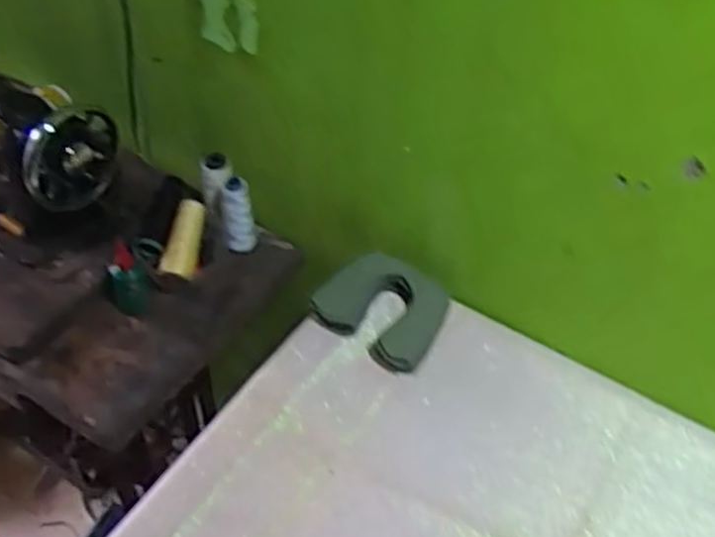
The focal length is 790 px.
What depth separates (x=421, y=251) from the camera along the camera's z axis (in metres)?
1.10

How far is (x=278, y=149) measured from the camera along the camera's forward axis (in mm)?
1119

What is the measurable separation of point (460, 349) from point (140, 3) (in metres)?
0.61

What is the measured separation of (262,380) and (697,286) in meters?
0.51

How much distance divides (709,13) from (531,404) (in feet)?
1.58

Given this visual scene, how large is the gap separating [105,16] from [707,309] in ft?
2.80

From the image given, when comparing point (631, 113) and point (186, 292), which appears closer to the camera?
point (631, 113)

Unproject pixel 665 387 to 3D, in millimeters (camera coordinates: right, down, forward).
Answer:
(382, 148, 961)

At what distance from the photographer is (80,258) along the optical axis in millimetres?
1054

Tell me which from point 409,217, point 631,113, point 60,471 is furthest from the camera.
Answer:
point 60,471

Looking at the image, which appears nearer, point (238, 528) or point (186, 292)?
point (238, 528)

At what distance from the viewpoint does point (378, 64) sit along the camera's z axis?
98.8 cm

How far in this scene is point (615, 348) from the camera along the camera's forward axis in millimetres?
973

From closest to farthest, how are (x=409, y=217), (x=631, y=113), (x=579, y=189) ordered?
(x=631, y=113), (x=579, y=189), (x=409, y=217)

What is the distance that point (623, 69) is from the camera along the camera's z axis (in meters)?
0.77

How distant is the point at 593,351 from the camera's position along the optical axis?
990 mm

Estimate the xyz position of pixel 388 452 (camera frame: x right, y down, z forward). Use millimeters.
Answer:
(36, 214, 913)

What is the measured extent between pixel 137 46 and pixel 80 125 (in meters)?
0.21

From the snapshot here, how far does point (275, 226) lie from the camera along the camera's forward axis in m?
1.16

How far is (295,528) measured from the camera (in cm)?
85.2

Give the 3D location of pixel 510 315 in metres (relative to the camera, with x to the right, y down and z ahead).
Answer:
(0.203, 0.063, 1.043)

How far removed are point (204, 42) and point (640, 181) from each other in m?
0.58

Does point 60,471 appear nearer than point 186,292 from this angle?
No
